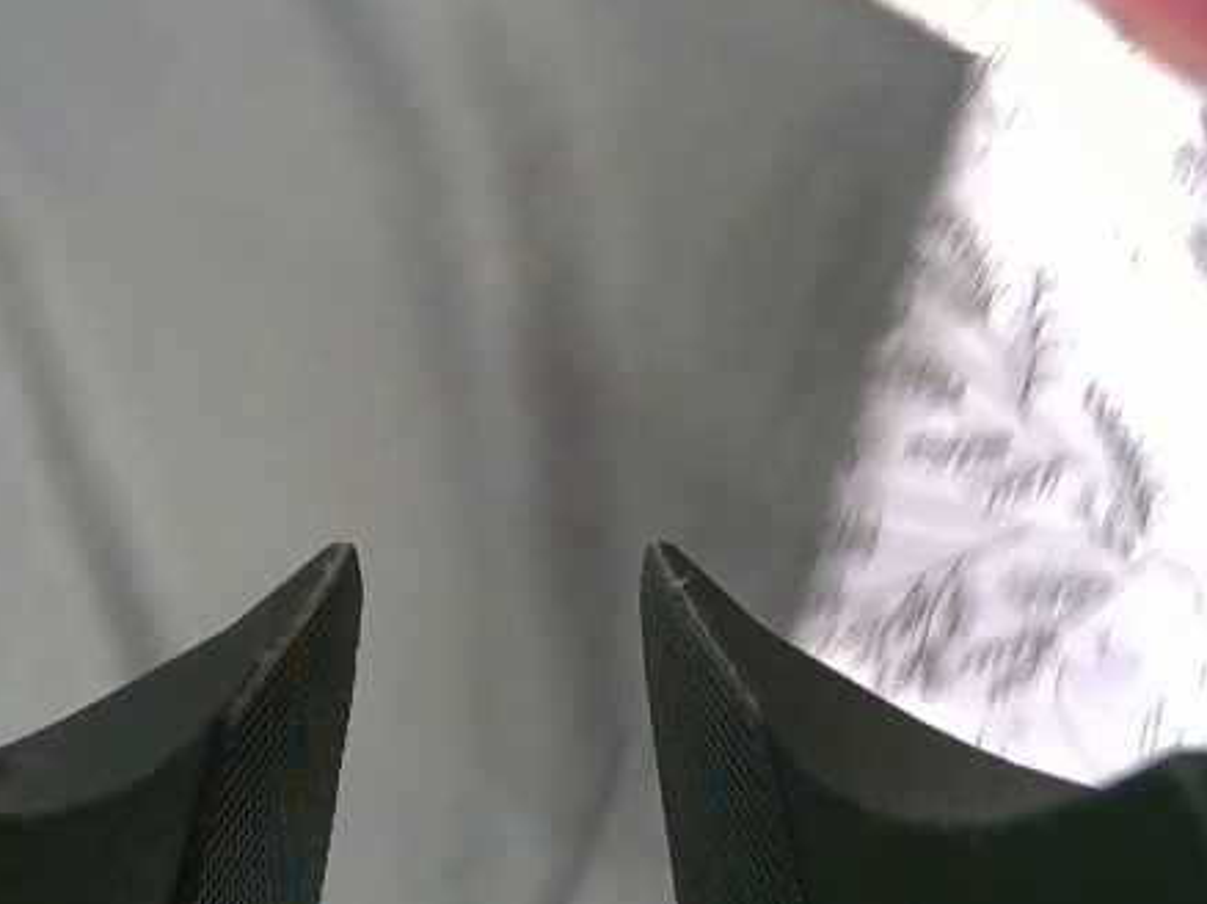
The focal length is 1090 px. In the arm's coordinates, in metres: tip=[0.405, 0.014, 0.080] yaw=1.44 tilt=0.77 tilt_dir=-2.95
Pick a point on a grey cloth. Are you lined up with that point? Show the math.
Grey cloth: pixel (186, 169)
Spot straight below the gripper: (604, 475)
Error right in the image ~ -0.092 m
Error up in the image ~ 0.062 m
Image right, in the arm's axes = (cos(yaw), sin(yaw)) = (cos(1.44), sin(1.44)) = (0.130, 0.991)
Image up, in the arm's axes = (-sin(yaw), cos(yaw)) = (-0.991, 0.130)
Move = error right * image right + error up * image up = -0.092 * (0.130, 0.991) + 0.062 * (-0.991, 0.130) = (-0.073, -0.083) m
New position = tip + move = (0.405, 0.014) + (-0.073, -0.083) = (0.332, -0.069) m
Distance to move = sqrt((-0.073)**2 + (-0.083)**2) = 0.111 m
Lined up (within 0.02 m)? 0.111 >= 0.02, so no
